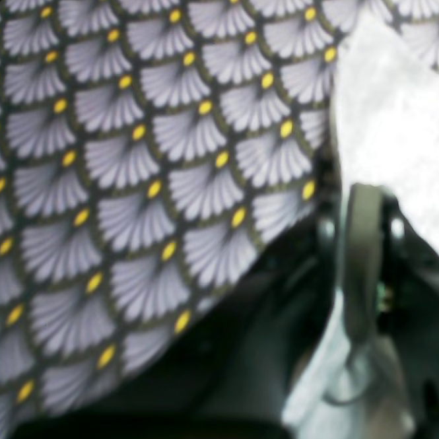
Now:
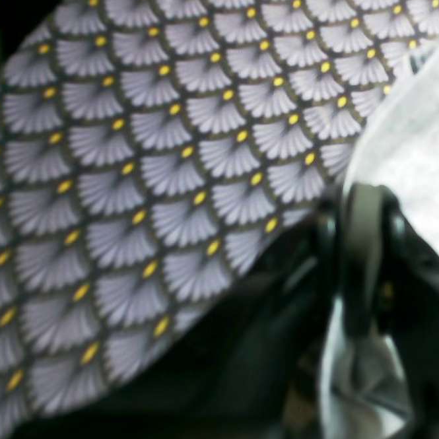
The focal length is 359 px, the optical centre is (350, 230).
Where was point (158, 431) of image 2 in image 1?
on the gripper
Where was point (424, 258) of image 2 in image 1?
on the gripper
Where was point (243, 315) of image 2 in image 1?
on the gripper
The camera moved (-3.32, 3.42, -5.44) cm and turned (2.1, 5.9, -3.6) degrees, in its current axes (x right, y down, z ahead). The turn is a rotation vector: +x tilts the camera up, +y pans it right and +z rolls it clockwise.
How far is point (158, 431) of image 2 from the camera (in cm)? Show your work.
Same point in image 1: it moves with the camera, so can't triangulate
Depth by eye ≈ 3.9 cm
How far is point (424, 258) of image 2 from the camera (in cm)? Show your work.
Same point in image 1: it moves with the camera, so can't triangulate
Depth by eye ≈ 8.9 cm
